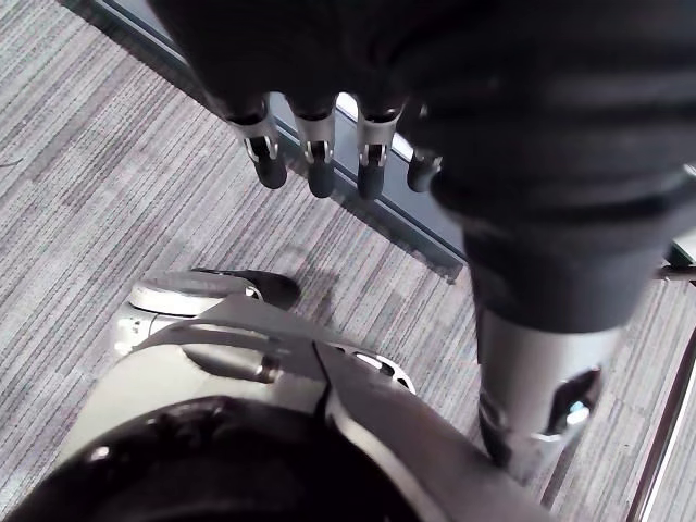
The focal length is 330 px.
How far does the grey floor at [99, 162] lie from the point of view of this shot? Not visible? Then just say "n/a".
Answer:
roughly 0.519 m
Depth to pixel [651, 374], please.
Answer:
roughly 0.696 m
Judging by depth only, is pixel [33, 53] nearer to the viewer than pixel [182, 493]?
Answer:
no
